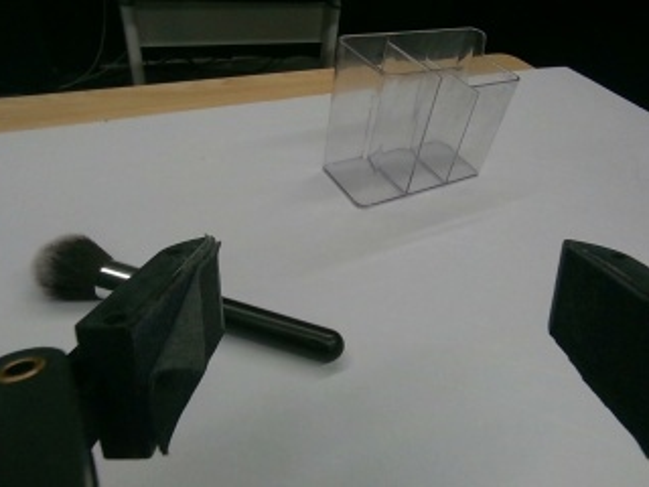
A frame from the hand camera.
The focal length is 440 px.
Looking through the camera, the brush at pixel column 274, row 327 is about 22.2 centimeters away.
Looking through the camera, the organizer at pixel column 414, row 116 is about 28.3 centimeters away.
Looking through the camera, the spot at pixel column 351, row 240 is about 29.5 centimeters away.
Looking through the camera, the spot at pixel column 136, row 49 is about 146.0 centimeters away.
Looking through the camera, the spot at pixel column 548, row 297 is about 27.9 centimeters away.
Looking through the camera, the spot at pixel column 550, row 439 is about 20.9 centimeters away.
